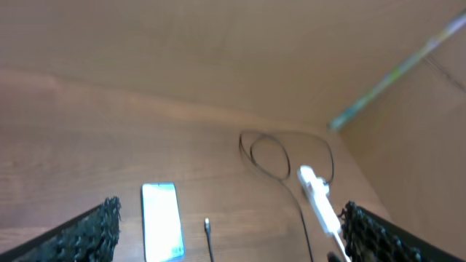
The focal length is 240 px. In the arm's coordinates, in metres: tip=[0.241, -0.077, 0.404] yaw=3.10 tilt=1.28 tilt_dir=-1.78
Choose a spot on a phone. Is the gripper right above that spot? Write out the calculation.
Phone: at (162, 220)
Going straight down, the gripper lands: below the picture
Offset right in the picture ≈ 0.057 m
Offset up in the picture ≈ 0.168 m
Picture right, in the arm's axes = (cos(yaw), sin(yaw)) = (cos(3.10), sin(3.10)) = (-0.999, 0.042)
Picture up, in the arm's axes = (-sin(yaw), cos(yaw)) = (-0.042, -0.999)
Move = offset right × picture right + offset up × picture up = 0.057 × (-0.999, 0.042) + 0.168 × (-0.042, -0.999) = (-0.064, -0.165) m
Goal = tip + move = (0.241, -0.077) + (-0.064, -0.165) = (0.177, -0.242) m
Distance to move = √((-0.064)² + (-0.165)²) = 0.177 m
Lined up (within 0.02 m)? 0.177 ≥ 0.02, so no
